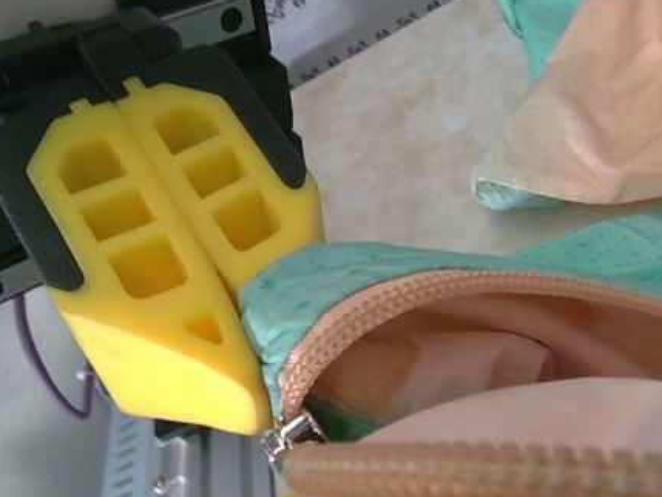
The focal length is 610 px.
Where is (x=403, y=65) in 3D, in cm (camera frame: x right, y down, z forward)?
(6.4, -15.9, 54.2)

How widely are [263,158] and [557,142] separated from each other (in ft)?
0.903

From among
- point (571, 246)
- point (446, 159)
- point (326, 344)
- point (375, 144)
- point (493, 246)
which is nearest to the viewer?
point (326, 344)

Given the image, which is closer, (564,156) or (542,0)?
(564,156)

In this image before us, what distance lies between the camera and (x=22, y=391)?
0.520 m

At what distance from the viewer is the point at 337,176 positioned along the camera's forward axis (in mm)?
489

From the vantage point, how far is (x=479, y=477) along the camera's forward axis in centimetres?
5.1

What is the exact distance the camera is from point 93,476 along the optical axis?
16.22 inches

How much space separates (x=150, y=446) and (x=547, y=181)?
0.993 ft

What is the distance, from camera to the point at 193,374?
0.321ft

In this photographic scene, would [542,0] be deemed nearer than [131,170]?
No

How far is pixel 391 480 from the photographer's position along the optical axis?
0.055 meters

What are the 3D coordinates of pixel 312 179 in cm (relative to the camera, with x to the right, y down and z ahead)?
(-0.3, -1.3, 11.6)

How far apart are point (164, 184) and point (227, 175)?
13 millimetres

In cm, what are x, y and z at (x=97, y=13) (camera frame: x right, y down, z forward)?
(-5.5, -5.5, 14.7)

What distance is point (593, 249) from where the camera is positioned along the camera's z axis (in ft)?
1.017

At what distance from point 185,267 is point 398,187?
352 mm

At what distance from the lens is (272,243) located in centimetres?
10.8

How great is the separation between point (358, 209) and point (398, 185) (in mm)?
34

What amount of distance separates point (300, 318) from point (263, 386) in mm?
16

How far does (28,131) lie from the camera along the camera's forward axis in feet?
0.376

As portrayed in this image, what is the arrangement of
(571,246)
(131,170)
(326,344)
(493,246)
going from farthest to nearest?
1. (493,246)
2. (571,246)
3. (131,170)
4. (326,344)

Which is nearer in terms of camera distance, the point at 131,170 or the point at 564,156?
the point at 131,170
